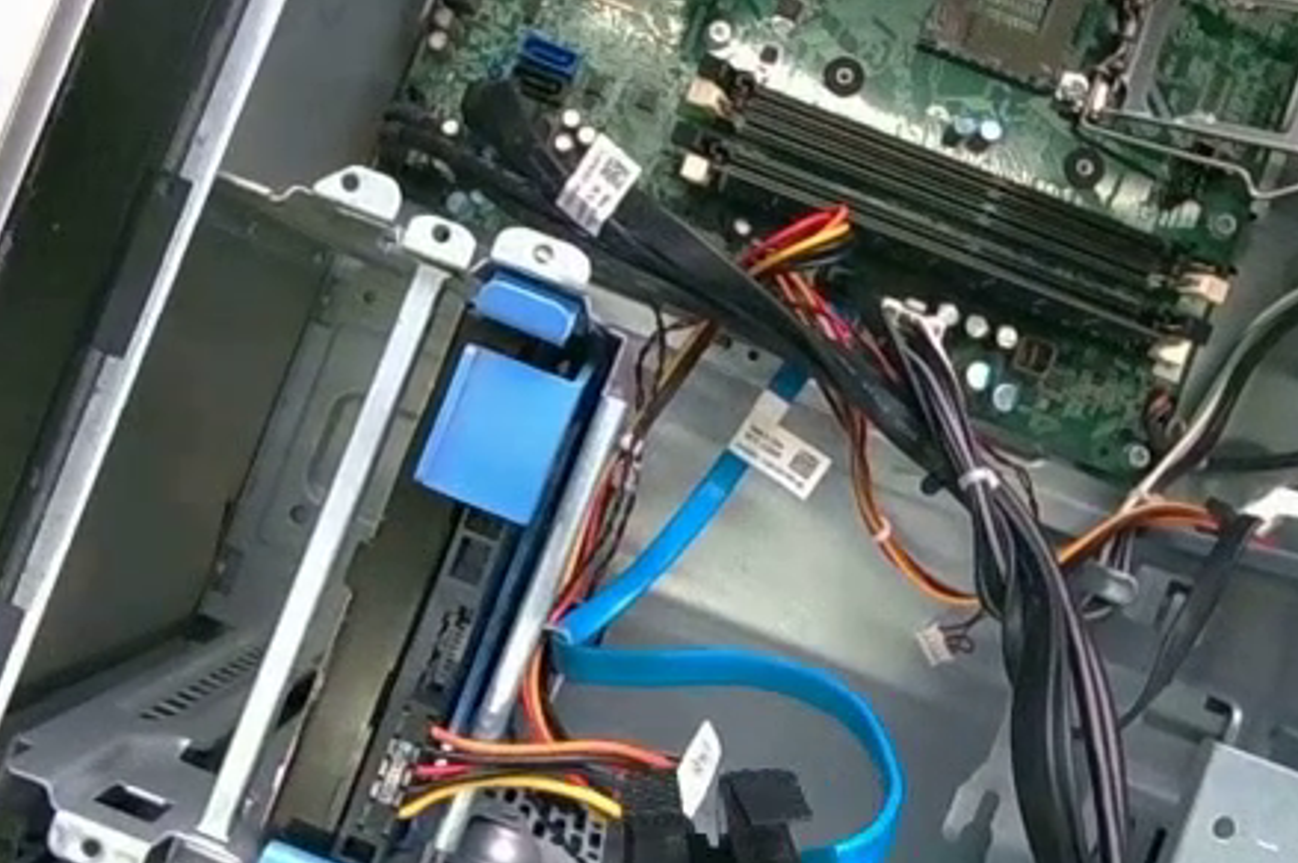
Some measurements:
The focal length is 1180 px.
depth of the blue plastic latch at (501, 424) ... 203 millimeters
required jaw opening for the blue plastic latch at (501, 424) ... 22 millimeters
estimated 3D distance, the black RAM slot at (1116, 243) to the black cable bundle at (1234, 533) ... 99 millimeters
